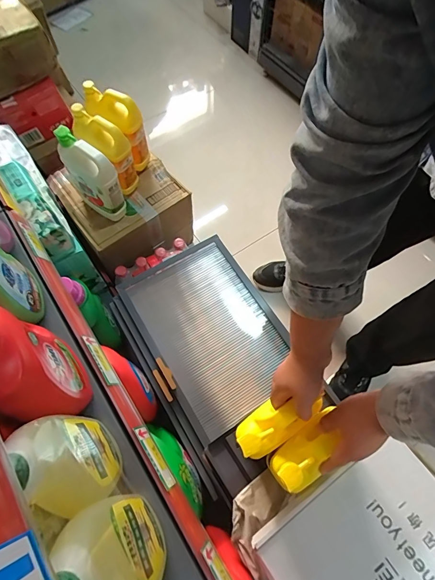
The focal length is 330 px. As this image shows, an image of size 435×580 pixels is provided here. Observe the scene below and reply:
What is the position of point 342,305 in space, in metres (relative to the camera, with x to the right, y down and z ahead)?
(0.144, 0.018, 0.385)

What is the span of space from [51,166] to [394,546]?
4.877ft

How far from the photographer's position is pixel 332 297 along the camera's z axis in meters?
0.370

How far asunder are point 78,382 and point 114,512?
16.5 centimetres

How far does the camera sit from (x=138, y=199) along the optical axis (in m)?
1.014

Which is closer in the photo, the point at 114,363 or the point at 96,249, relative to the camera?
the point at 114,363

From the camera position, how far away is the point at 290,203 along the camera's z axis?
33.5cm

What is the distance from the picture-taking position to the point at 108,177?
2.647 feet

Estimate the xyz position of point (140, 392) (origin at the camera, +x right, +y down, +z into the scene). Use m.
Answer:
(-0.163, 0.217, 0.706)

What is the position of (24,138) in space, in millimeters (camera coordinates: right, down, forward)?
(-712, -560, 1232)

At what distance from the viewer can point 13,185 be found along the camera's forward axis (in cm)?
76.7

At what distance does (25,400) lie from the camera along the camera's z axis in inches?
13.49

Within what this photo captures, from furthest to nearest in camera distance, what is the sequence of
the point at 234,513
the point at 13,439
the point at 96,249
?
1. the point at 96,249
2. the point at 234,513
3. the point at 13,439

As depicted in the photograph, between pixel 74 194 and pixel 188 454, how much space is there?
0.794 metres

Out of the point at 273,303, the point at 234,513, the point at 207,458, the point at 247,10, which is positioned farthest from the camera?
the point at 247,10

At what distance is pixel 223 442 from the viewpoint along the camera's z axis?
2.253 ft

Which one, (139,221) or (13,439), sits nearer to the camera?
(13,439)

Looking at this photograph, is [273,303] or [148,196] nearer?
[148,196]

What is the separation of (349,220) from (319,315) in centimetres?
11.9

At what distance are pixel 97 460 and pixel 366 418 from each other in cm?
32.6

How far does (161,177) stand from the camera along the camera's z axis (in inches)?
40.99

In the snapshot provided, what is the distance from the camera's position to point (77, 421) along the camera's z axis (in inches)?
14.86

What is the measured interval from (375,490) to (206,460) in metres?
0.318
